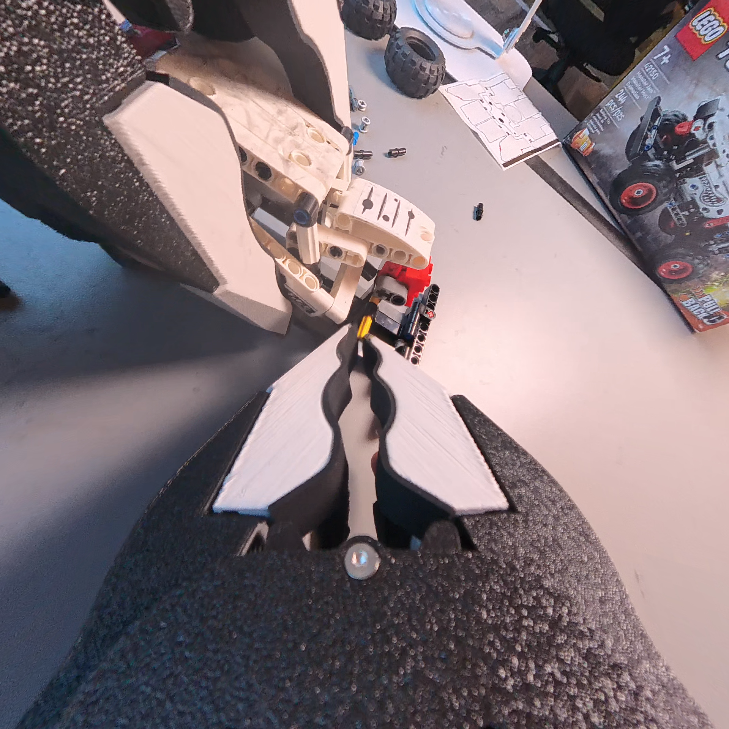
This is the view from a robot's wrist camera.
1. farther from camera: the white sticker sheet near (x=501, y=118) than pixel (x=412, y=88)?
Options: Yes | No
Yes
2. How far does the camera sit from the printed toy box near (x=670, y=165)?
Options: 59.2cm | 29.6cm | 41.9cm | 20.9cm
29.6cm
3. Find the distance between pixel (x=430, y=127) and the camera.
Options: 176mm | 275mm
275mm
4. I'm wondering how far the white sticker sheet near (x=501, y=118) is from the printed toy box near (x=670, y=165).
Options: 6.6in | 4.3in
6.6in
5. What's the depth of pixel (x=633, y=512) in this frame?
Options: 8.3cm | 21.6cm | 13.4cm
21.6cm
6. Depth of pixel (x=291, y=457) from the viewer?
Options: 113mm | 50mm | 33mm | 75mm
75mm
